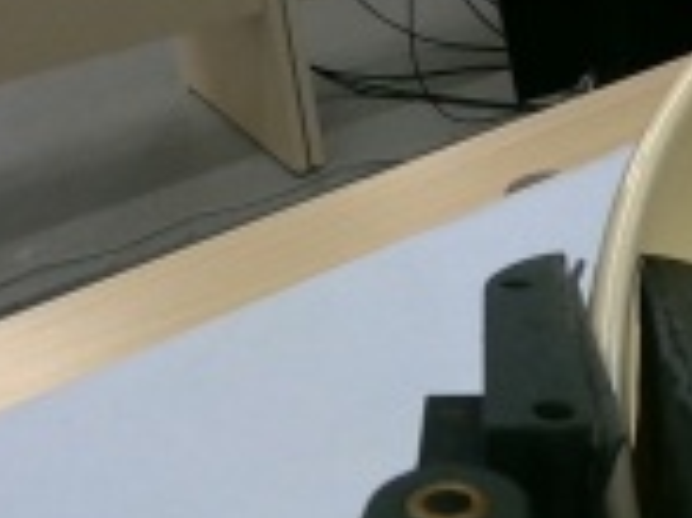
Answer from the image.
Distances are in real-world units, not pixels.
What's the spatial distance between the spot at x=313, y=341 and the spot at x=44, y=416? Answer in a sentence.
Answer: I get 110 mm.
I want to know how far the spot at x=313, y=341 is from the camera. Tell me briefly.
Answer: Close to 449 mm.
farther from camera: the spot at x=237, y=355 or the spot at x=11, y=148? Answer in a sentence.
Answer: The farther one is the spot at x=11, y=148.
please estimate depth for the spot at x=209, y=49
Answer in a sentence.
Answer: I'd say 2174 mm.
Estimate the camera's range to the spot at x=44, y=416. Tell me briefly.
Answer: 433 mm or so.
